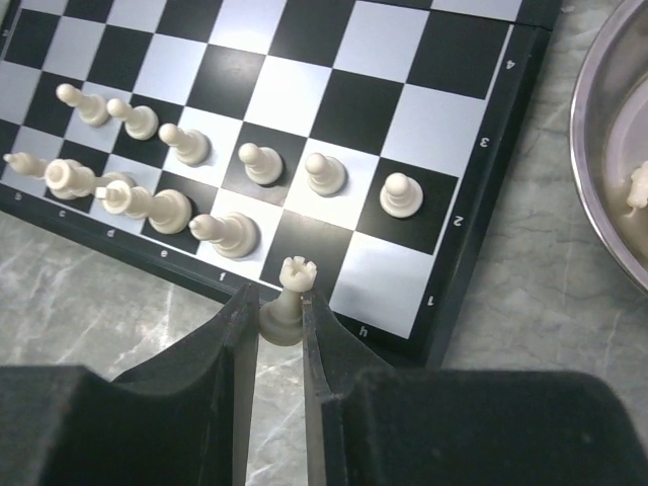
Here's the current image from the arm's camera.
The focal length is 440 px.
Q: I'd like the distance from the camera to the point at <223, 213>. Tell me briefly.
A: Depth: 19.0cm.
Q: I'd like the distance from the camera to the point at <281, 391>. Tell me briefly.
A: Depth: 19.3cm.
Q: I'd like the distance from the camera to the point at <365, 86>. Tell me briefly.
A: Depth: 18.3cm.
Q: I'd like the distance from the camera to the point at <642, 366>. Tell me briefly.
A: Depth: 16.5cm.
